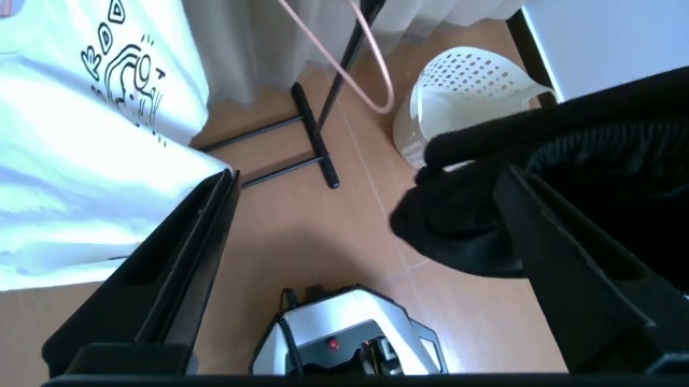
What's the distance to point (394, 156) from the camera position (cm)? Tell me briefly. The estimated depth of point (394, 156) from the camera is 131.7 cm.
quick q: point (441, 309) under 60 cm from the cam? No
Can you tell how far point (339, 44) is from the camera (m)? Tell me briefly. The distance from the camera to point (339, 44) is 1.106 m.
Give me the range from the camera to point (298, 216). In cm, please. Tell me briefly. The camera is separated from point (298, 216) by 122.9 cm.
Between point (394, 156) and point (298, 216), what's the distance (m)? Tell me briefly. The straight-line distance between point (394, 156) and point (298, 216) is 0.419 m.
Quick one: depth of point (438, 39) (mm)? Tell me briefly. Point (438, 39) lies at roughly 1415 mm from the camera.
